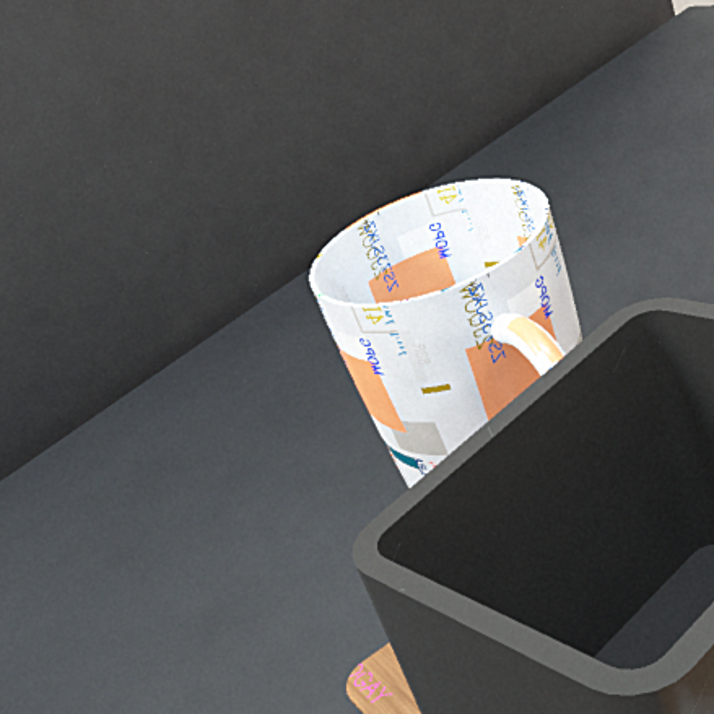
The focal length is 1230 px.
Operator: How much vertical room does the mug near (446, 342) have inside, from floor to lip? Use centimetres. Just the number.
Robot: 10.4
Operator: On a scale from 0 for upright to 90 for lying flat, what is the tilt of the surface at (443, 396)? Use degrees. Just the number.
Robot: 3
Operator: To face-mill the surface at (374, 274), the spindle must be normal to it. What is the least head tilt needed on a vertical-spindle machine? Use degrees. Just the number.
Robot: 88
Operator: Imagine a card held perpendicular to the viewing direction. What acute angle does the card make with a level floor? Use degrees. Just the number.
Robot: 62
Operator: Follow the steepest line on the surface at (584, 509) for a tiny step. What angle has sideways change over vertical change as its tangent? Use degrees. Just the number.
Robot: 0
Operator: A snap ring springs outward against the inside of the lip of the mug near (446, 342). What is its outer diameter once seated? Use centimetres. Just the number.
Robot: 8.5
